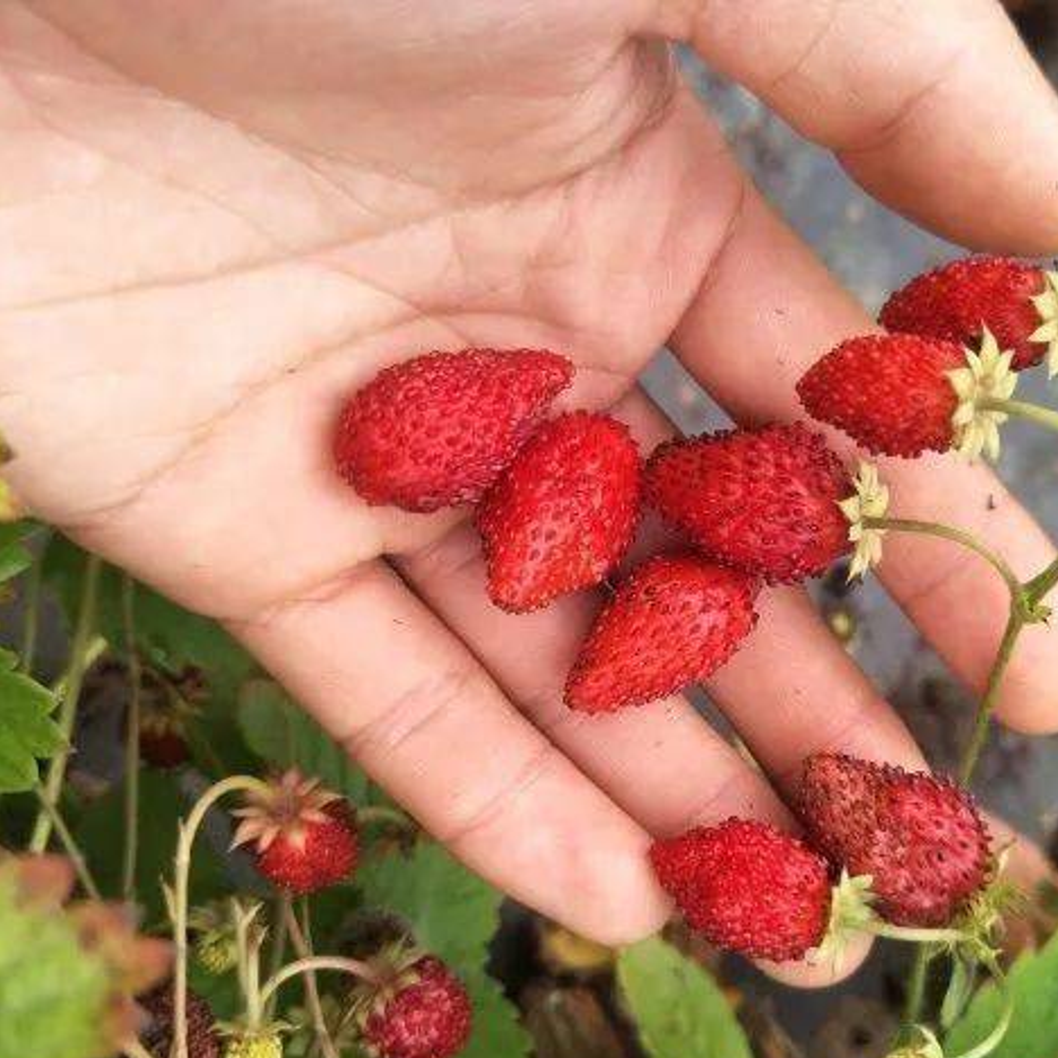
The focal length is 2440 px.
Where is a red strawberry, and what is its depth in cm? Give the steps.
Location: (444, 423)
Endpoints: (340, 473), (570, 365)
Size in pixels = sqrt((570 - 340)^2 + (473 - 365)^2) = 254 px
Physical size ≈ 3.0 cm
Depth = focal length * physical size / size in pixels = 2440 * 3.0 / 254 = 28.8 cm
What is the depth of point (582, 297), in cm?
30.5
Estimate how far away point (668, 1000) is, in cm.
30.9
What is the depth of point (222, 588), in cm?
29.2
